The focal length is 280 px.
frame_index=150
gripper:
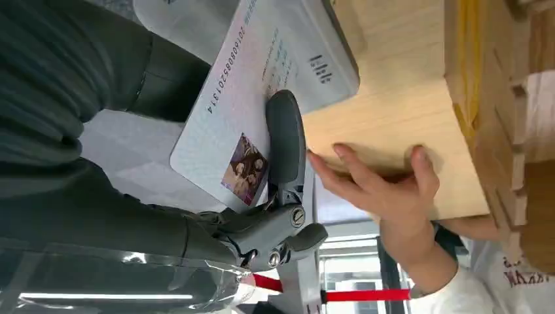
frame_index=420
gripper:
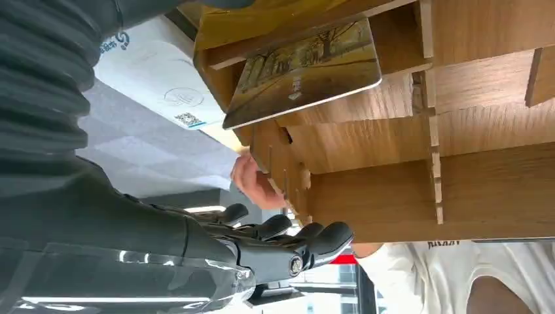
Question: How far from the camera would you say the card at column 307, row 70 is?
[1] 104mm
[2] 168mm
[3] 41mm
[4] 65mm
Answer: [1] 104mm

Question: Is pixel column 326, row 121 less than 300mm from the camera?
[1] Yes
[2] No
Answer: [1] Yes

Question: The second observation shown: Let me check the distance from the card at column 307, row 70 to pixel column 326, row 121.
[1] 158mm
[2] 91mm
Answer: [2] 91mm

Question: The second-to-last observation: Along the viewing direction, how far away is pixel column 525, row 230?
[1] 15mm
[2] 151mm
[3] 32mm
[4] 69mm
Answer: [2] 151mm

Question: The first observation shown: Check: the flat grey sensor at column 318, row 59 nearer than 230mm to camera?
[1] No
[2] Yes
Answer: [2] Yes

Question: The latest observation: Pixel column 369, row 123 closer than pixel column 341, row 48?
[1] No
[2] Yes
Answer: [1] No

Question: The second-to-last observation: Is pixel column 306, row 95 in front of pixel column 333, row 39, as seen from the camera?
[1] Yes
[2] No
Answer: [2] No

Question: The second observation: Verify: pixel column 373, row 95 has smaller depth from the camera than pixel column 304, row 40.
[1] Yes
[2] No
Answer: [2] No

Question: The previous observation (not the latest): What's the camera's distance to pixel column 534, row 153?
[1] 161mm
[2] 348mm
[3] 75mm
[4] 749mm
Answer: [1] 161mm

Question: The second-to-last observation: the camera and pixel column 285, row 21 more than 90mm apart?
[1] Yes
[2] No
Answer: [1] Yes

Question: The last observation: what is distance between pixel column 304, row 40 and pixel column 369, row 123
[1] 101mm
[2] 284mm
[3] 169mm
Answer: [1] 101mm

